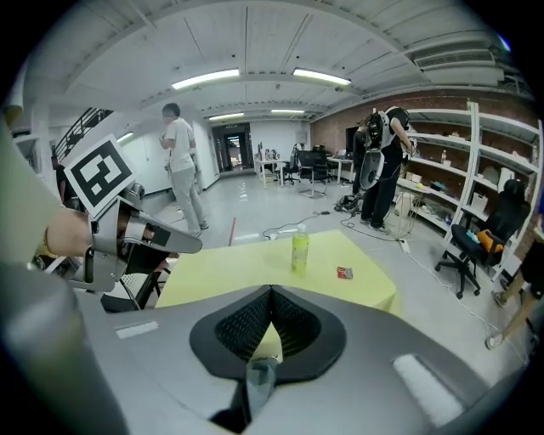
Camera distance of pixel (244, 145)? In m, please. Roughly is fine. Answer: 5.2 m
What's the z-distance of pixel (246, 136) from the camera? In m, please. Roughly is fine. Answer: 5.0 m
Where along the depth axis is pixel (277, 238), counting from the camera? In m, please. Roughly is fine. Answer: 1.5 m
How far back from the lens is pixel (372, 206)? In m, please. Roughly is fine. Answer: 1.5 m
